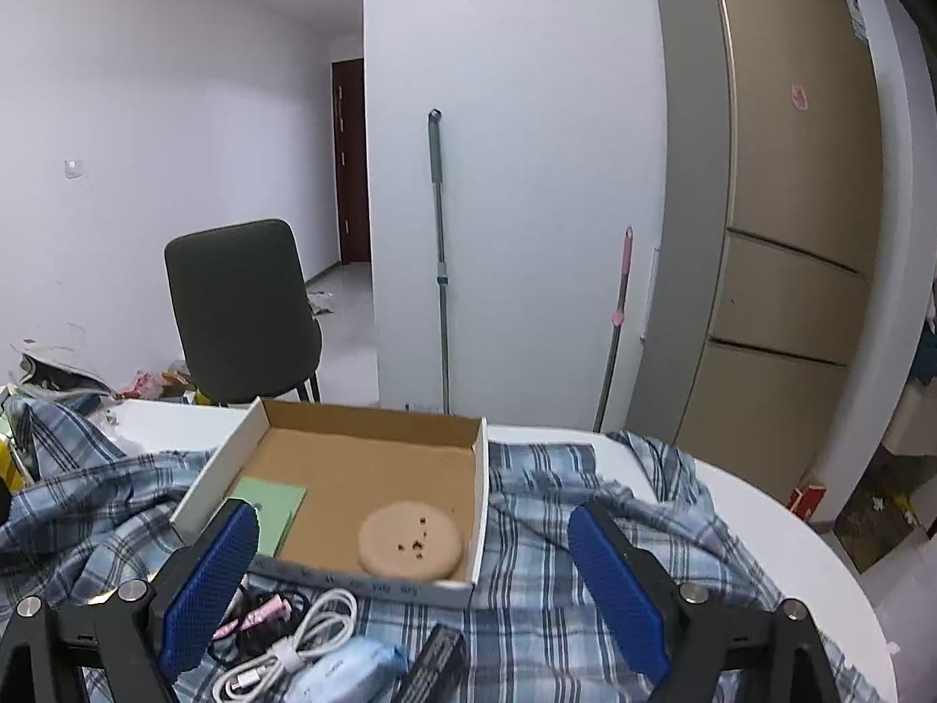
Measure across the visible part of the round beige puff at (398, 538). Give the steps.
Actual span ≈ 8.0 cm
Endpoints: (359, 534), (462, 546)
Apparent span = sqrt((462 - 359)^2 + (546 - 534)^2) = 104 px
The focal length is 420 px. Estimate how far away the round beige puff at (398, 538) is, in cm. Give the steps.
Depth = focal length * actual span / apparent span = 420 * 8.0 / 104 = 32.3 cm
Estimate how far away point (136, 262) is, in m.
1.675
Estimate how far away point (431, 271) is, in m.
1.329
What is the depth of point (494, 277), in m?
1.289
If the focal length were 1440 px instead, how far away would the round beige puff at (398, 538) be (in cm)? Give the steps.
Depth = focal length * actual span / apparent span = 1440 * 8.0 / 104 = 110.8 cm
